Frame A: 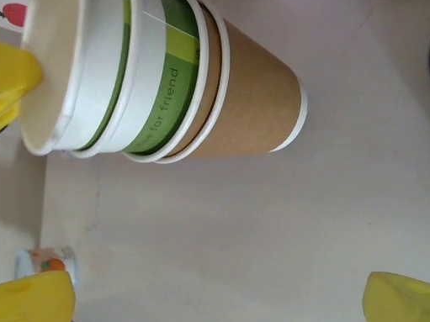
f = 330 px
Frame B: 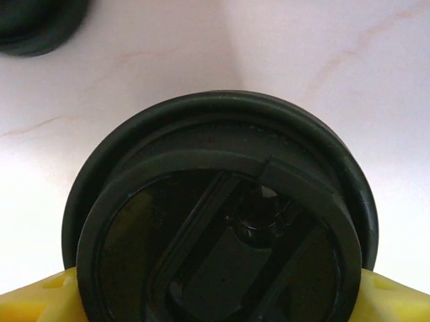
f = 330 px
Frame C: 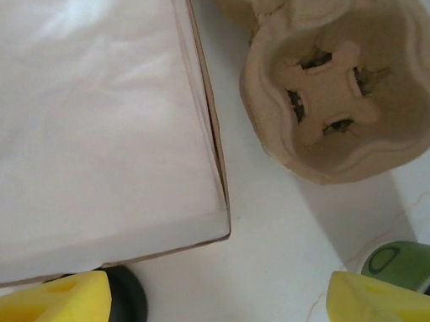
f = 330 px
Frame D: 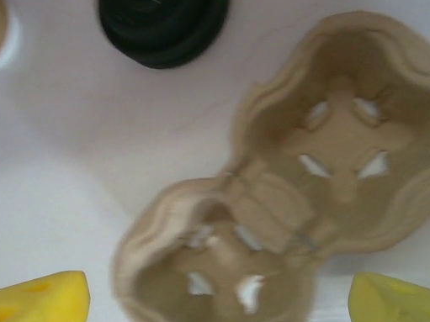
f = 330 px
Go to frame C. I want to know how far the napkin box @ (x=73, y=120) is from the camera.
25.0 cm
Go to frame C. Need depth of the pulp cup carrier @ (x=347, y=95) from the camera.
22.4 cm
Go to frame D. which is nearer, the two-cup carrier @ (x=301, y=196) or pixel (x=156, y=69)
The two-cup carrier @ (x=301, y=196)
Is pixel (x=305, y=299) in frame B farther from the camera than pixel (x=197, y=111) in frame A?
No
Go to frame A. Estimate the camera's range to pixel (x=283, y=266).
24.9 cm
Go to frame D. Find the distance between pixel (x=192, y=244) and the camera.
22.6 cm
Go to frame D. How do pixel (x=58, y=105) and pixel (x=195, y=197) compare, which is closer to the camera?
Pixel (x=195, y=197)
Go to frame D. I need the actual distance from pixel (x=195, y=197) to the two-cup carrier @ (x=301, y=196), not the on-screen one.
6.0 cm
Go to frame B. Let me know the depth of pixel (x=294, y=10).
18.8 cm
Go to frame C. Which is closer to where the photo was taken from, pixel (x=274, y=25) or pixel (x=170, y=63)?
Pixel (x=274, y=25)
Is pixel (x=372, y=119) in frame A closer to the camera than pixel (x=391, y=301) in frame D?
No
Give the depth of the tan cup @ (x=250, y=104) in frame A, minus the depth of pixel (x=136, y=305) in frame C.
-8.8 cm
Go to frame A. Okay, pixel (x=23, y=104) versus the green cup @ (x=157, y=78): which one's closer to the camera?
The green cup @ (x=157, y=78)
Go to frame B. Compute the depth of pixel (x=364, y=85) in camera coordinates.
20.0 cm
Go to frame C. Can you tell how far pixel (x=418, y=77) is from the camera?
18.6 cm
